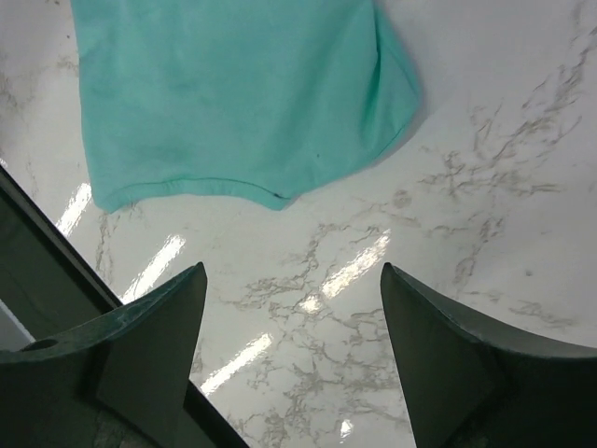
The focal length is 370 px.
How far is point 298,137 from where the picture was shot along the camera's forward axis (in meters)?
0.258

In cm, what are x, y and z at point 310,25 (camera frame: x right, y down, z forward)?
(0.8, -12.3, 22.5)

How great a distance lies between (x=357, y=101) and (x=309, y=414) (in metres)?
0.274

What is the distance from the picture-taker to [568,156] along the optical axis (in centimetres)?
21.9

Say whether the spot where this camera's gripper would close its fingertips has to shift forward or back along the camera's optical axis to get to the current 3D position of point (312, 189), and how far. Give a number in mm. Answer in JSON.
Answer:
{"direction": "forward", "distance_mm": 123}

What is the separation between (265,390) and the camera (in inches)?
13.52

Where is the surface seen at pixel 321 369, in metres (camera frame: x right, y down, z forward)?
(0.021, 0.125, 0.316)

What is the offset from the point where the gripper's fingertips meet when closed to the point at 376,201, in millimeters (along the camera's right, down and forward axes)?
(60, -38, 115)

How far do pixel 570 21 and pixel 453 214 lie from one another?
125 mm

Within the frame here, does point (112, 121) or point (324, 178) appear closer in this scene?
point (324, 178)

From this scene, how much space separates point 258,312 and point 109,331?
24.6 cm

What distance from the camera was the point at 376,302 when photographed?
28.4 cm

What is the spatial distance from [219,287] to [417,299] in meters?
0.251

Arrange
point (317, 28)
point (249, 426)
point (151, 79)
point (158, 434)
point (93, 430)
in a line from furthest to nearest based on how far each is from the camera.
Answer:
point (249, 426)
point (151, 79)
point (317, 28)
point (158, 434)
point (93, 430)

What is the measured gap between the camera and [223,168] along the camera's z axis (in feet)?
0.925

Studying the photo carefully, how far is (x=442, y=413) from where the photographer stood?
88 mm

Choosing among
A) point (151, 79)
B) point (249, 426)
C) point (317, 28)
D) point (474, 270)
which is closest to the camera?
point (317, 28)

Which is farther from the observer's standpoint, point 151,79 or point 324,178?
point 151,79

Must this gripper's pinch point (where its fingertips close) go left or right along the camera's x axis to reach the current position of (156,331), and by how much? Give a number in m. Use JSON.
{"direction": "left", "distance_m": 0.036}

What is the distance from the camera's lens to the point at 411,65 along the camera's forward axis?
0.758 feet

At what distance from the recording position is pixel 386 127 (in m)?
0.229

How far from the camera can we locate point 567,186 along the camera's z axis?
0.731 feet

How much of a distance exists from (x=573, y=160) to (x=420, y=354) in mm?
191

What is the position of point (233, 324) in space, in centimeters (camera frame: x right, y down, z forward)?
(-5.8, 9.2, 33.6)

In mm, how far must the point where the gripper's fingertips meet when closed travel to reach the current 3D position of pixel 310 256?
144

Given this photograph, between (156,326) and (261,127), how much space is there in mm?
190

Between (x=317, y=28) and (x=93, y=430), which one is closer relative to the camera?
(x=93, y=430)
